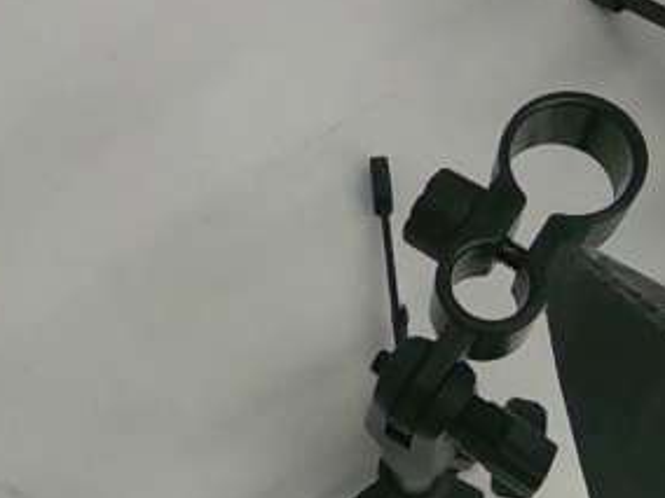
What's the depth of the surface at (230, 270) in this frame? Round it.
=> 0.40 m
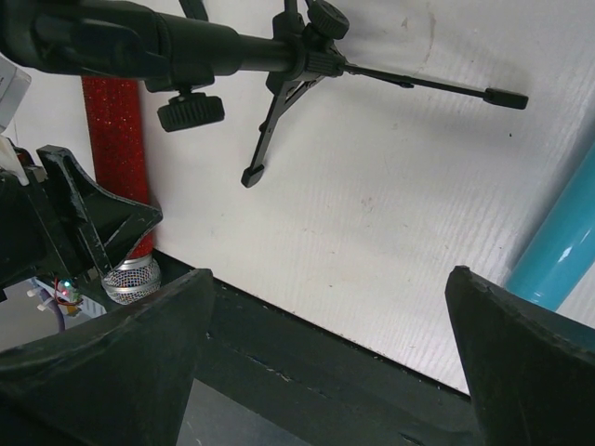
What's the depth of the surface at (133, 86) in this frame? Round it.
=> 0.35 m
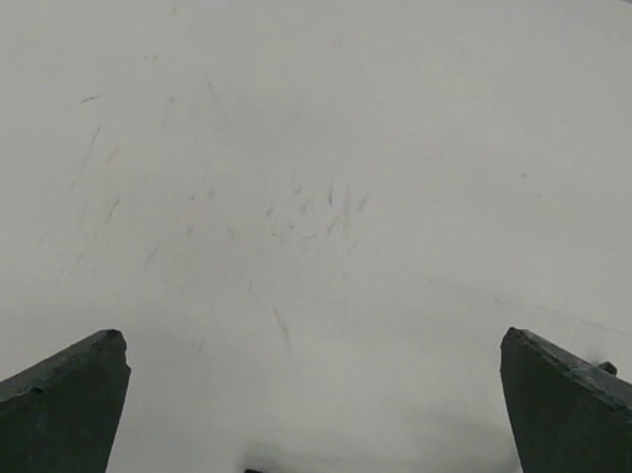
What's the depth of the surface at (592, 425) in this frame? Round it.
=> 0.10 m
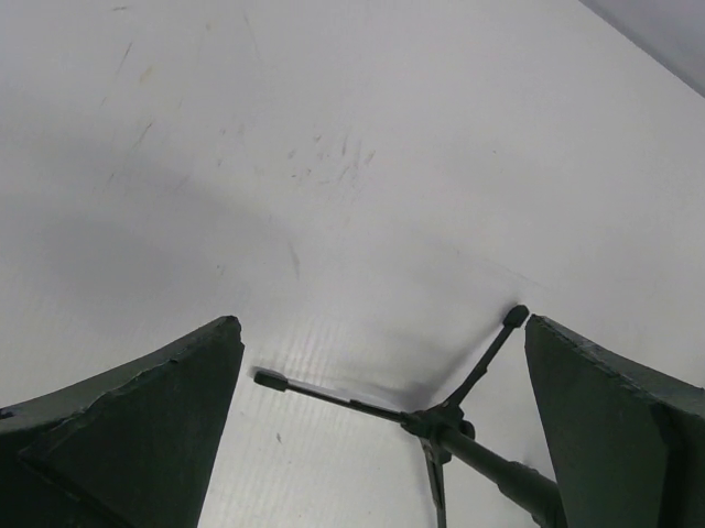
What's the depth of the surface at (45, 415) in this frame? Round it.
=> 0.08 m
